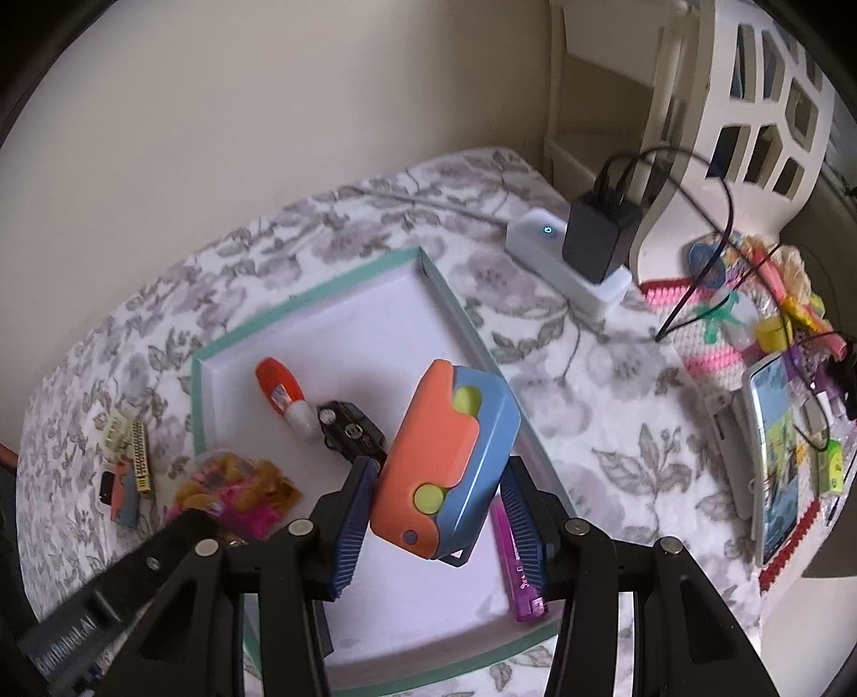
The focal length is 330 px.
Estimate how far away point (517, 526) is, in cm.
9.6
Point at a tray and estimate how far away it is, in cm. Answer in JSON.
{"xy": [412, 620], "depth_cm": 16.8}
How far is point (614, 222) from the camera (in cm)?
17.3
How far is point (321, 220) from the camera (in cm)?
34.4
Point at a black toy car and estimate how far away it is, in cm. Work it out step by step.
Pixel: (349, 431)
Opposite edges: (335, 450), (368, 418)
Apparent size = sqrt((368 - 335)^2 + (450 - 418)^2) = 46 px
Actual size ≈ 2.9 cm
Distance from the camera = focal length * actual size / apparent size = 330 * 2.9 / 46 = 20.8 cm
